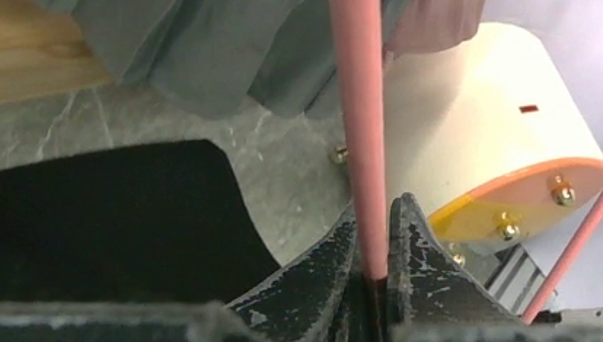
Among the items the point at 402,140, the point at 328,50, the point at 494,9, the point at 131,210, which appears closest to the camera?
the point at 328,50

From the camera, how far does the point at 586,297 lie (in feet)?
2.815

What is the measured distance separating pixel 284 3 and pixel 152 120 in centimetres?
26.7

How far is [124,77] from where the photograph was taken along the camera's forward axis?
1.539 feet

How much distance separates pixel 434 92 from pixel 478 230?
0.155m

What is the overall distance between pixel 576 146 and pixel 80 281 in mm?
434

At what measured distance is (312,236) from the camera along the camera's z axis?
2.181ft

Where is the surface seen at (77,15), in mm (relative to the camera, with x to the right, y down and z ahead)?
(-158, -113, 478)

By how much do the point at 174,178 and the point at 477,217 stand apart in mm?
283

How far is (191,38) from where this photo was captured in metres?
0.436

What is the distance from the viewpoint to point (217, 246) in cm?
58.4

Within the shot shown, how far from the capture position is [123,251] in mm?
532

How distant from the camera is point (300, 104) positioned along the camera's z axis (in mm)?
480

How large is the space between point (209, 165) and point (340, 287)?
518 millimetres

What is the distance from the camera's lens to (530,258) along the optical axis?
891 millimetres

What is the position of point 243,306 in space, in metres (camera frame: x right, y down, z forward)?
(-0.007, 0.017, 0.085)

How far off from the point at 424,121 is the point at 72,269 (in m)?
0.321

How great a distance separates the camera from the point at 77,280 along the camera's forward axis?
0.499m

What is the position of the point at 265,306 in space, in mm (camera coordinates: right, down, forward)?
(-4, 17, 82)

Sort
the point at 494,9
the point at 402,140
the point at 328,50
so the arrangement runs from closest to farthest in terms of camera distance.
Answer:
1. the point at 328,50
2. the point at 402,140
3. the point at 494,9

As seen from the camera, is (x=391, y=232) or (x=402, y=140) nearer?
(x=391, y=232)

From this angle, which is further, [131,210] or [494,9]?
[494,9]

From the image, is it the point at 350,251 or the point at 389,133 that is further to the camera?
the point at 389,133
